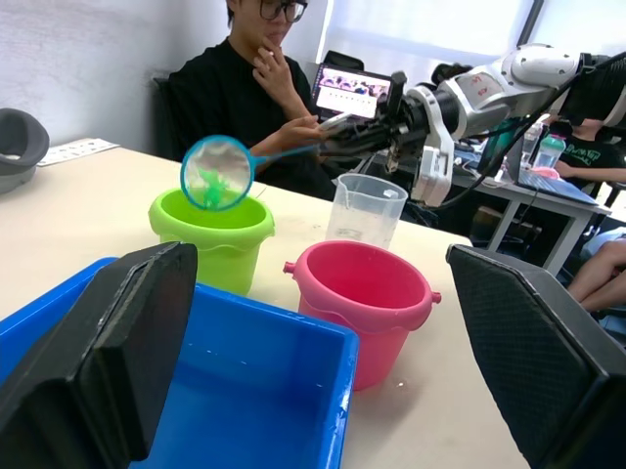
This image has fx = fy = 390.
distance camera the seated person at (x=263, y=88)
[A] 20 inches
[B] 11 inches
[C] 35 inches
C

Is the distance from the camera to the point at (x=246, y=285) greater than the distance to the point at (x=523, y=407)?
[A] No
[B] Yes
B

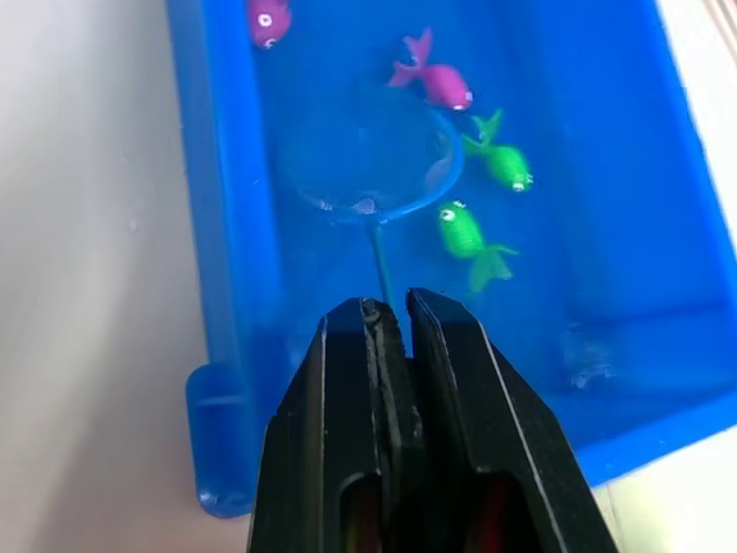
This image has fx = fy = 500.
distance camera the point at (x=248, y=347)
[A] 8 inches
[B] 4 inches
B

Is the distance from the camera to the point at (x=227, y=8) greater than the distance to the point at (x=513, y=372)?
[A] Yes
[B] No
A

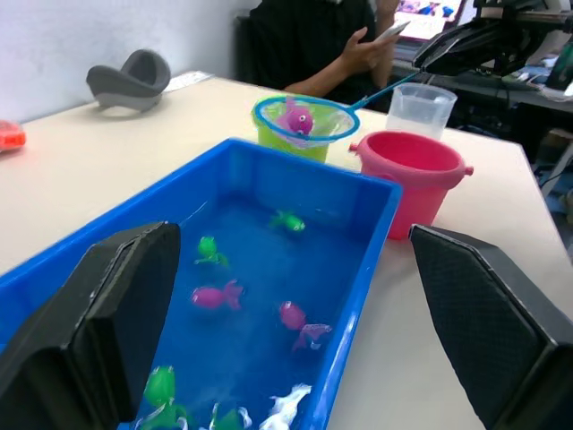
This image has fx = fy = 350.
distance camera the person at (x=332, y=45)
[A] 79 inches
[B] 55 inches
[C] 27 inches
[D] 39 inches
D

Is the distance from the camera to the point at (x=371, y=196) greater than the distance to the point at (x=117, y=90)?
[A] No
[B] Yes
A

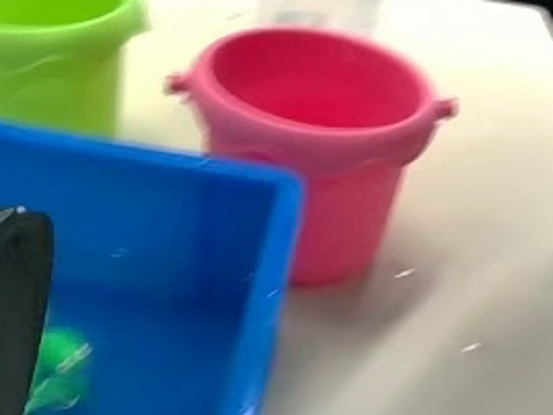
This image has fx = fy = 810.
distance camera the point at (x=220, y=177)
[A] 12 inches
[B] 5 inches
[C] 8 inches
A

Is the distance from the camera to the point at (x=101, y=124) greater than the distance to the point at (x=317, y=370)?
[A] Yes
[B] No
A

